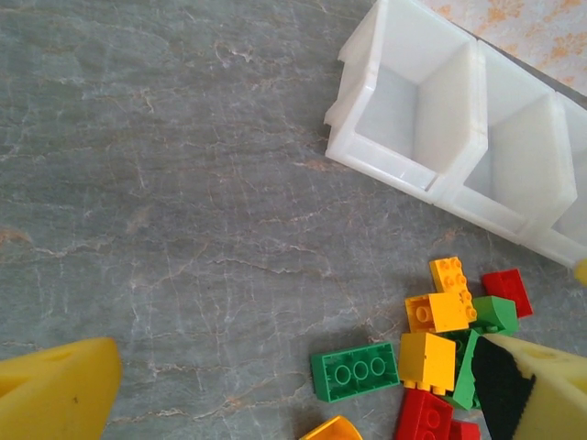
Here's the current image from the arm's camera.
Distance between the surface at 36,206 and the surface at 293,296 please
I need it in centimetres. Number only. 19.1
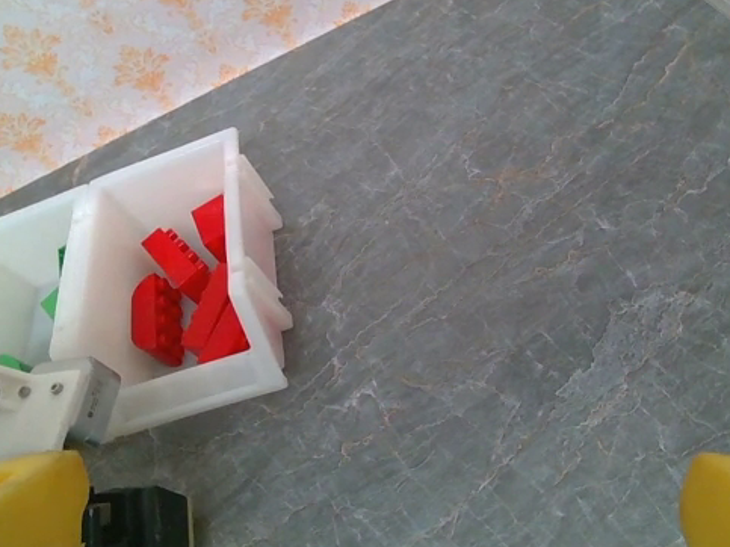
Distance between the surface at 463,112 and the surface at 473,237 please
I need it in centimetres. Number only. 12.1
